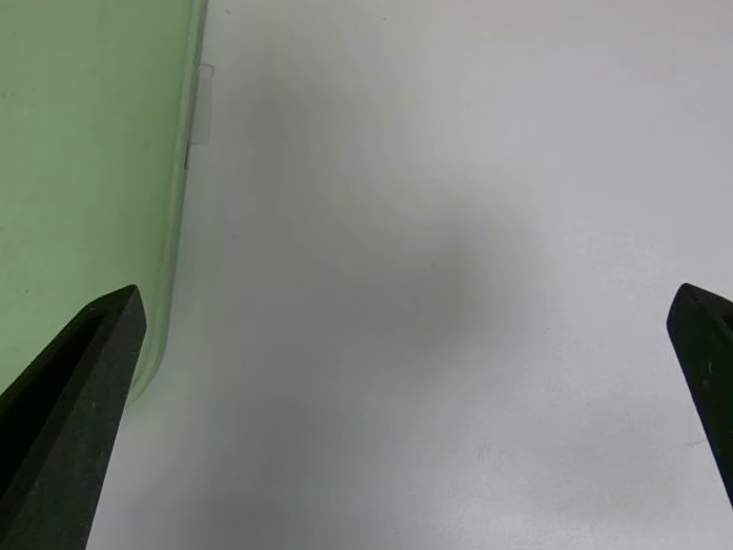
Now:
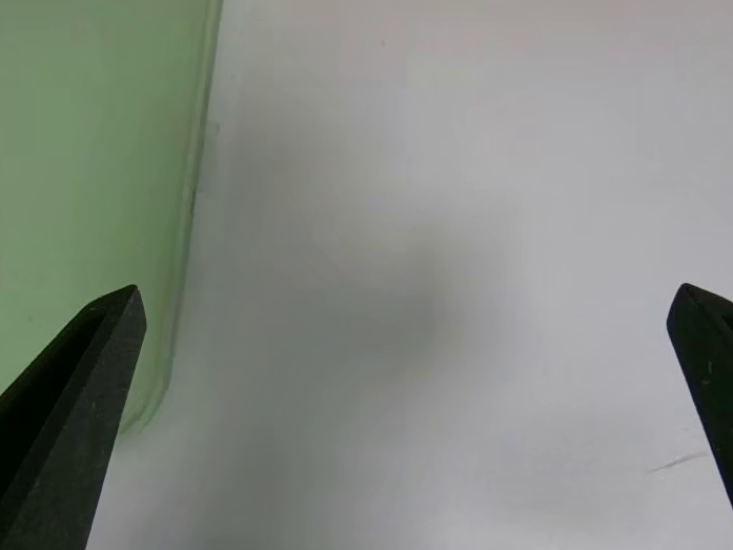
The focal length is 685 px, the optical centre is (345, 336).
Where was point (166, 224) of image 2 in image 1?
[159, 179]
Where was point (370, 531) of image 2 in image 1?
[381, 509]
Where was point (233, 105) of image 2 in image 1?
[230, 45]
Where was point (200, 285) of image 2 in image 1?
[197, 246]
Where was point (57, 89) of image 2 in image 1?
[36, 29]
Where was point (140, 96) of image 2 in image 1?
[127, 35]
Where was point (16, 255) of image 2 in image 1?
out of view
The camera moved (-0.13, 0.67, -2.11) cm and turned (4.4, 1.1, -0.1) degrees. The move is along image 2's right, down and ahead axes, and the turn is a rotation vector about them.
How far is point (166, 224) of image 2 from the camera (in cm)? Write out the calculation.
In image 1: (159, 179)
Lens distortion: small
With the camera's turn undone = (159, 179) rotated by (-4.4, -1.1, 0.1) degrees = (148, 232)
Shift in x = 148 − 166 = -18 px
Pixels from centre = 148 − 345 = -197 px
Depth = (focal length × move right − pixels from centre × move ahead) ÷ shift = (685 × (-0.13) − (-197) × (-2.11)) ÷ (-18) = (-89.05 − 415.67) ÷ (-18) = -504.72 ÷ (-18) = 28.0 cm
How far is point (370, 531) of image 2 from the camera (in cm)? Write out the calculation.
In image 1: (381, 509)
Lens distortion: small
With the camera's turn undone = (381, 509) rotated by (-4.4, -1.1, 0.1) degrees = (368, 566)
Shift in y = 566 − 531 = 35 px
Pixels from centre = 566 − 336 = 230 px
Depth = (focal length × move down − pixels from centre × move ahead) ÷ shift = (685 × 0.67 − 230 × (-2.11)) ÷ 35 = (458.95 − (-485.3)) ÷ 35 = 944.25 ÷ 35 = 27.0 cm
